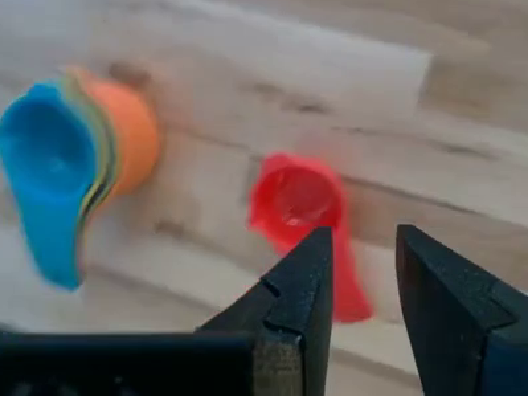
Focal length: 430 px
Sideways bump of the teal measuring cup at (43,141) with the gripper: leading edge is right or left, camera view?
left

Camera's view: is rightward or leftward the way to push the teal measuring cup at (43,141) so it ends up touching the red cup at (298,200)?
rightward

